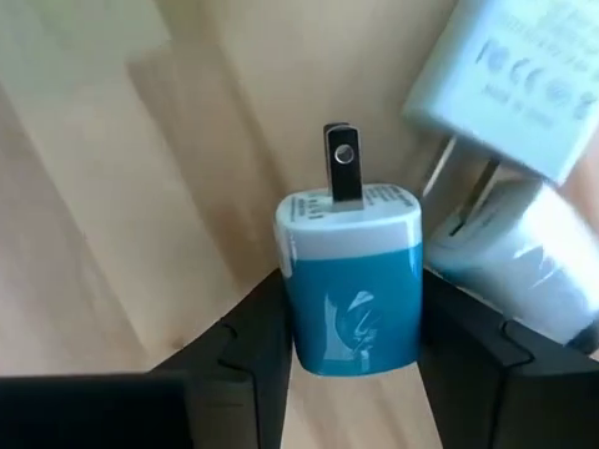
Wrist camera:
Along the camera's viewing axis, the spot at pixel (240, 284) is 11.4 centimeters out.
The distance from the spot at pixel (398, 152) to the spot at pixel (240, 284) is 5.6 centimeters.
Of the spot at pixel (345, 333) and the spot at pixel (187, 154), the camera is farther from the spot at pixel (187, 154).
